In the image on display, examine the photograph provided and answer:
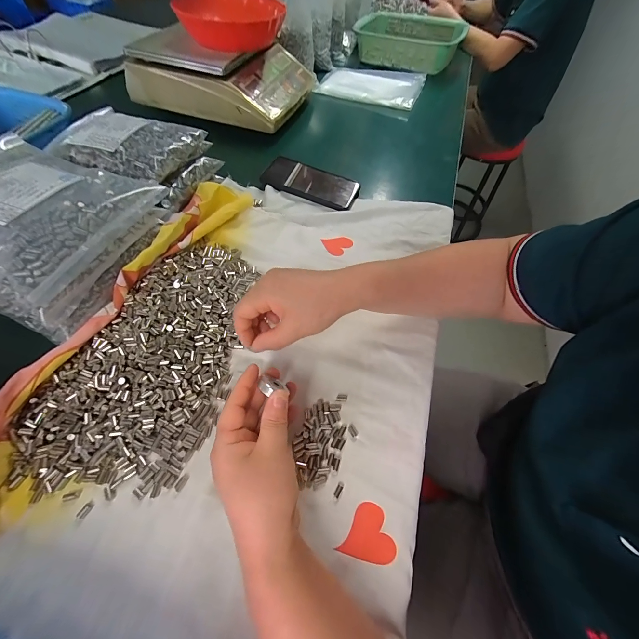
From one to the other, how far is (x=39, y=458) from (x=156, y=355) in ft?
0.409

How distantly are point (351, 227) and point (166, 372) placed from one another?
0.327 meters

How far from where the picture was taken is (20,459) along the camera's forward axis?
0.857 ft

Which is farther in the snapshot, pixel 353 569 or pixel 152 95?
pixel 152 95

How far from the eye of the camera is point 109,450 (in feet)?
0.895

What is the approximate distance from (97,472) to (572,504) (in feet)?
1.235

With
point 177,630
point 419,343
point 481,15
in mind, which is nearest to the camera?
point 177,630

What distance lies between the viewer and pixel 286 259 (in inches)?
16.60

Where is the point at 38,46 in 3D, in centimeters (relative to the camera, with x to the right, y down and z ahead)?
(-65.7, -63.8, 69.8)

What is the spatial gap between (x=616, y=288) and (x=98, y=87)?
1.084 metres

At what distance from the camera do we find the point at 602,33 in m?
0.915

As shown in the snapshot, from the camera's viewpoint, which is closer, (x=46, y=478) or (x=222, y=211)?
(x=46, y=478)

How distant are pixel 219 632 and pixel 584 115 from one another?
1.708 metres

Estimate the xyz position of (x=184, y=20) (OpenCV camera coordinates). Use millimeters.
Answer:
(-243, -539, 537)

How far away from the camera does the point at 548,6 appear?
788 millimetres

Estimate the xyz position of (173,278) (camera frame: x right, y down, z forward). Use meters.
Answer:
(-0.183, -0.051, 0.374)

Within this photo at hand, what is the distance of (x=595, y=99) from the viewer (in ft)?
3.513

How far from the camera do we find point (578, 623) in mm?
176

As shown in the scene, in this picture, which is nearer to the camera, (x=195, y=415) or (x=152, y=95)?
(x=195, y=415)

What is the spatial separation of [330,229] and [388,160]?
0.962 feet

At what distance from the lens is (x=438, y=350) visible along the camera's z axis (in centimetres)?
54.7

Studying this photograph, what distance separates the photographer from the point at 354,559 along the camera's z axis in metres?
0.242

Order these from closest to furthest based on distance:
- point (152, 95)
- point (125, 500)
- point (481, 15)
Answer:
point (125, 500), point (152, 95), point (481, 15)
